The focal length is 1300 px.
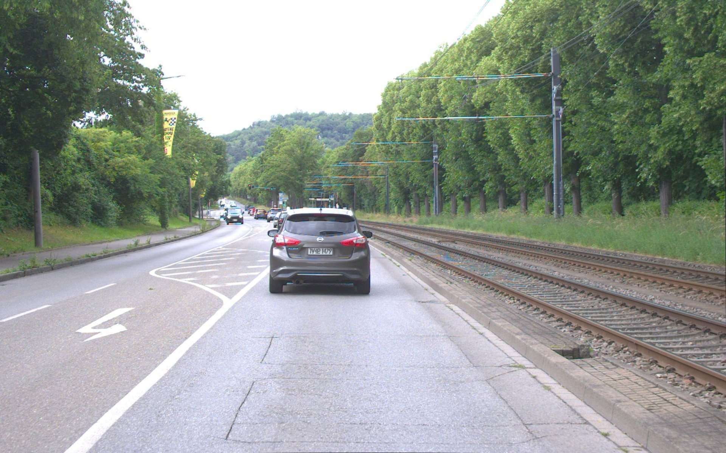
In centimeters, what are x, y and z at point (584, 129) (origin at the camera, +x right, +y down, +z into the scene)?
(1025, -421, 5937)

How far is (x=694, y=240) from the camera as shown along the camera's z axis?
3633 centimetres

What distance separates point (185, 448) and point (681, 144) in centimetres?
4139

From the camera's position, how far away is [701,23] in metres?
40.8

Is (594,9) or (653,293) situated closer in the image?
(653,293)

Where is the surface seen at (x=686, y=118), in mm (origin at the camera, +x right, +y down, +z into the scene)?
(11772, -3709, 46759)

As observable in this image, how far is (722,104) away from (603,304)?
20.0 meters

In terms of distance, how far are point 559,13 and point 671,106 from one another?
9.22 meters

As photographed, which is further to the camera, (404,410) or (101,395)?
(101,395)

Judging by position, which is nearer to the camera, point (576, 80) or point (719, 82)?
point (719, 82)

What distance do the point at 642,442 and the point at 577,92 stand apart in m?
53.0

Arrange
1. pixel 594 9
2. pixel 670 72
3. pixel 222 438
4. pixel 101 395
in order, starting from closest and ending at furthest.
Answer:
1. pixel 222 438
2. pixel 101 395
3. pixel 670 72
4. pixel 594 9

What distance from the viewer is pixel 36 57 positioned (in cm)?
3966

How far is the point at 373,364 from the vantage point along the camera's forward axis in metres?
12.5

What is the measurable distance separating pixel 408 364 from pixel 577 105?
54711 millimetres

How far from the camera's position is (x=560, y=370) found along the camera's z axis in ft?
38.4

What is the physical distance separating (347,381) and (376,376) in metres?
0.49

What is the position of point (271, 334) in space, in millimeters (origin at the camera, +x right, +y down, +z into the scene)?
(-1065, 1339, 15469)

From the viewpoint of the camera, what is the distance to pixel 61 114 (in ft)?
140

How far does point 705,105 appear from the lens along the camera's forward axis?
4381 cm

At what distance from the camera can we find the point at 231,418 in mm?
9230

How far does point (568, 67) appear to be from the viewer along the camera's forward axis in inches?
2466

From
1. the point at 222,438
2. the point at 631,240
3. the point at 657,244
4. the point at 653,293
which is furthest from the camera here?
the point at 631,240
